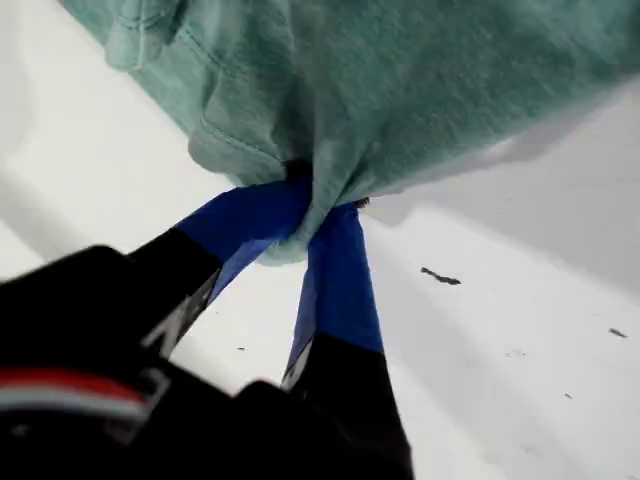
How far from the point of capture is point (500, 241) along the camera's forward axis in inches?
5.33
